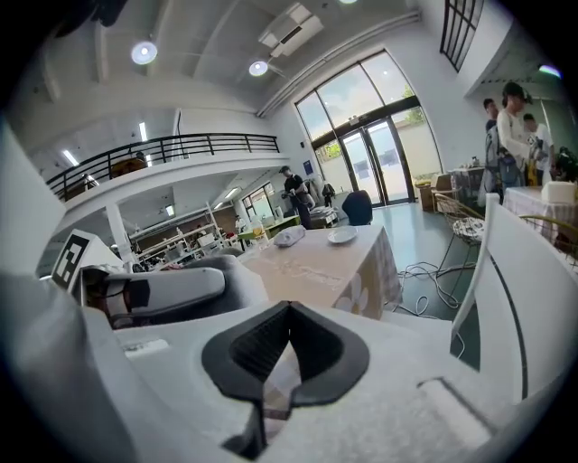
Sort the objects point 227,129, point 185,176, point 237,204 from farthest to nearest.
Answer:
point 237,204
point 227,129
point 185,176

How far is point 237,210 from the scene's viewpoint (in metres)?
5.588

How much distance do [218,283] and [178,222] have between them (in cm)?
528.4

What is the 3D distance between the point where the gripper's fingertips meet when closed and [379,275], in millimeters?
444

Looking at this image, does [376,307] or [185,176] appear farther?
[185,176]

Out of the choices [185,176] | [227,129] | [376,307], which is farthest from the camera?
[227,129]

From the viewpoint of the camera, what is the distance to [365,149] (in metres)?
3.313

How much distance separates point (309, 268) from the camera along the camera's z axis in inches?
15.80

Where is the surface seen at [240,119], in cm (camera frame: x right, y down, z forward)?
(-165.2, -370.4, 362.7)

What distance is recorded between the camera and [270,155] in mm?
4087

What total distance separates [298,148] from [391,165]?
2922mm

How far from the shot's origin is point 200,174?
8.964 ft

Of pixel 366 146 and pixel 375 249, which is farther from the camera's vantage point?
pixel 366 146

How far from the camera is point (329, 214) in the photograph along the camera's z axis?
11.529 feet

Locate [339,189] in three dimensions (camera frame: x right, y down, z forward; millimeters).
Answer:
(1589, -1387, 4230)

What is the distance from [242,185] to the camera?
5095 mm

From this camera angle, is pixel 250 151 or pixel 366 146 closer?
pixel 366 146

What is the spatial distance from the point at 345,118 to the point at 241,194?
15.418 ft

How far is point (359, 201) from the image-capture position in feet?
5.292

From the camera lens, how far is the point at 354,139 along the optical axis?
336.8 cm

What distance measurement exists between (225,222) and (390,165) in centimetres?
610.5

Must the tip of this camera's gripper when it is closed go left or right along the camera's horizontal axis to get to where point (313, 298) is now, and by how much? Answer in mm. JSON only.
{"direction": "right", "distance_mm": 56}

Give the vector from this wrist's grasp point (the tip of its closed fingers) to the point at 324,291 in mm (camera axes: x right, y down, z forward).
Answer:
(82, 79, 175)

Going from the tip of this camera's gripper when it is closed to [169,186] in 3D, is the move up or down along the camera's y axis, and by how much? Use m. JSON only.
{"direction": "up", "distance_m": 1.176}

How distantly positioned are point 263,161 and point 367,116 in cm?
333.1

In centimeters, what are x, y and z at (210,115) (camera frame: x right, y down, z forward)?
(-241.2, -352.3, 303.2)

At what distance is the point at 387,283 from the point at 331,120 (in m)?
4.759
